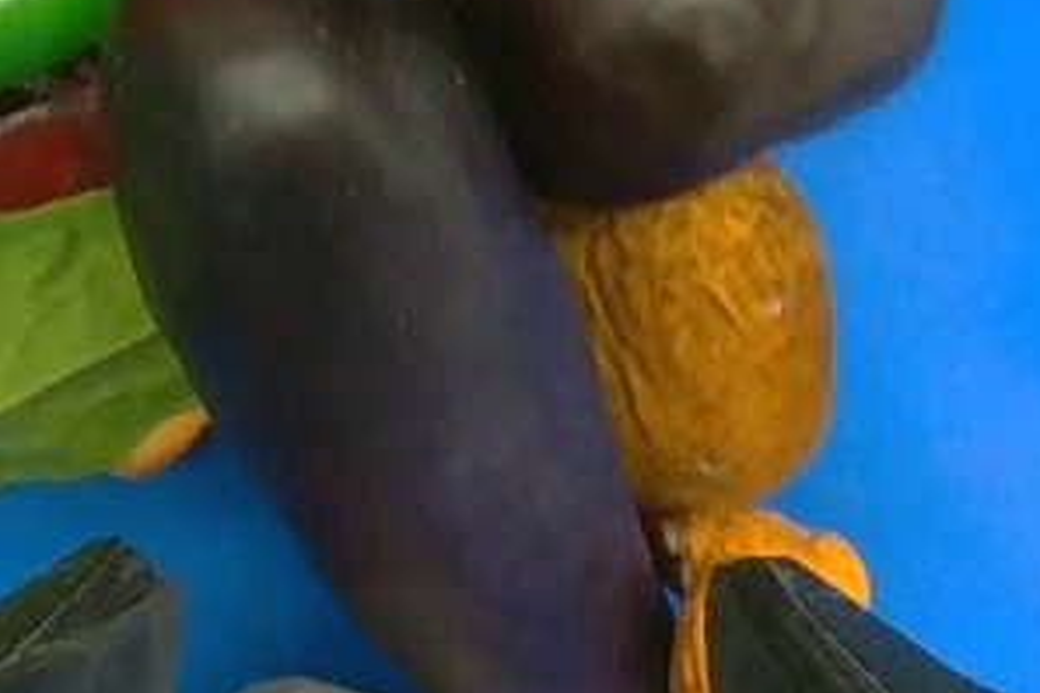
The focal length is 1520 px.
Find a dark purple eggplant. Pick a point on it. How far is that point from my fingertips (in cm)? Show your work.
Where the fingertips would meet: at (435, 571), depth ≈ 14.9 cm
Dark purple eggplant: at (334, 225), depth ≈ 15.4 cm
Ahead = object depth − fingertip depth = 15.4 − 14.9 = 0.5 cm
Right of the fingertips ≈ -1.0 cm
Down from the fingertips ≈ -3.4 cm
Total distance = √(ahead² + right² + down²) = √(0.5² + (-1.0)² + (-3.4)²) = 3.6 cm
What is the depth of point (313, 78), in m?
0.147
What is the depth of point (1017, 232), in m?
0.203
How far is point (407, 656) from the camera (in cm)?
19.9
